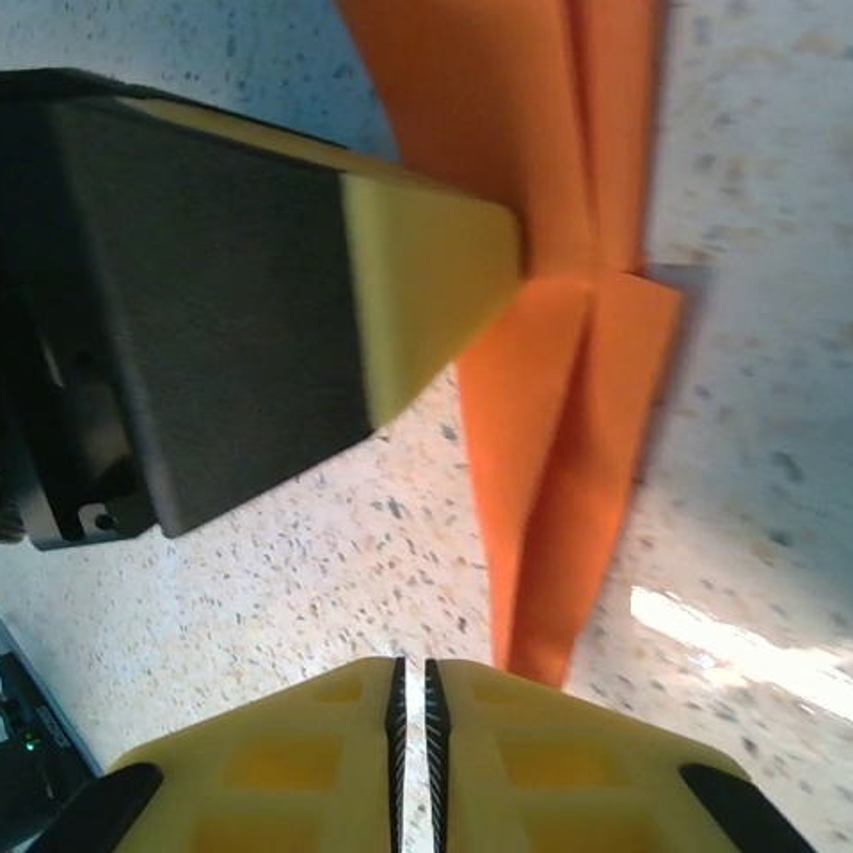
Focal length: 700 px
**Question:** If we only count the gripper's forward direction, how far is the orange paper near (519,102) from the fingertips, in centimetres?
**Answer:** Still 5.5 cm.

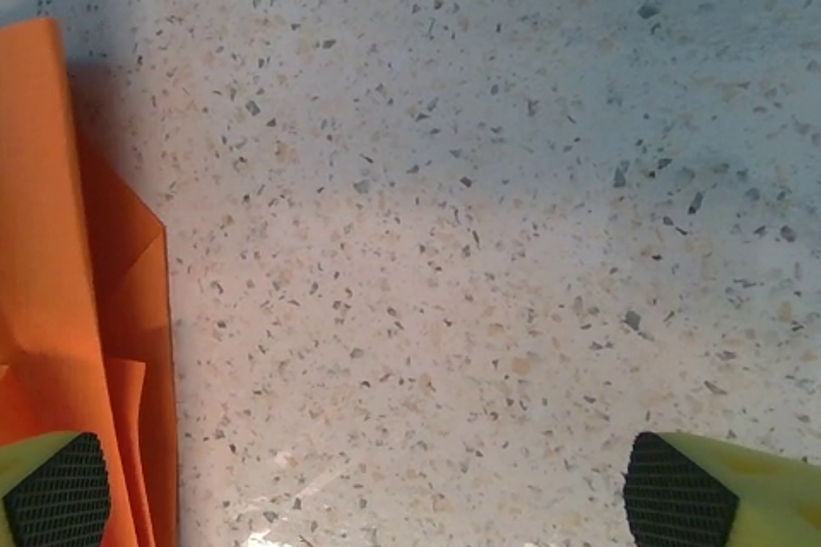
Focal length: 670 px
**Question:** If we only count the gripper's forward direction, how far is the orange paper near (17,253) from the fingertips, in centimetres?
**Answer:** Still 9.6 cm.

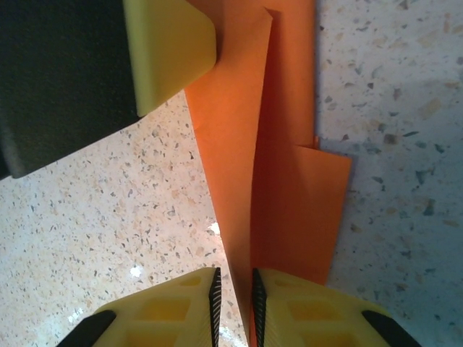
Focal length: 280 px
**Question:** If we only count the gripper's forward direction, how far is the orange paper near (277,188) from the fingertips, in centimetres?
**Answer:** Still 1.5 cm.

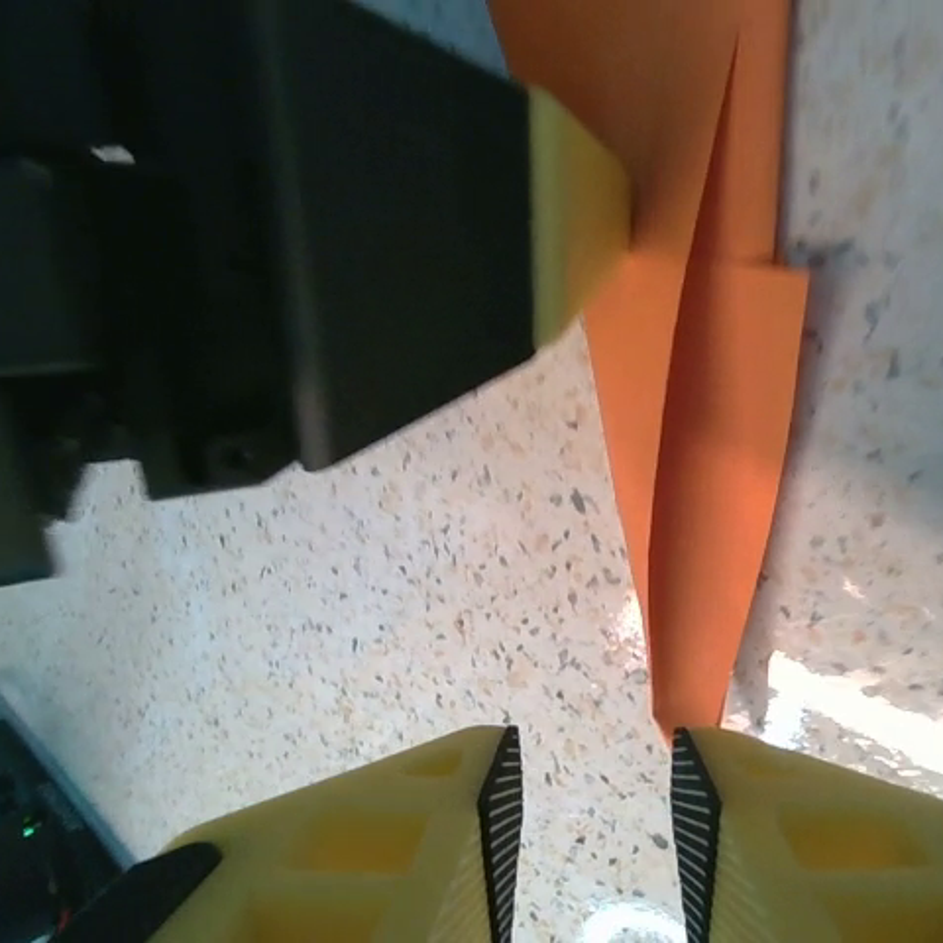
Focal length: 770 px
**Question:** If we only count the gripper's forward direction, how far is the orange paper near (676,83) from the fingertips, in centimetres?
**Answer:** Still 7.9 cm.

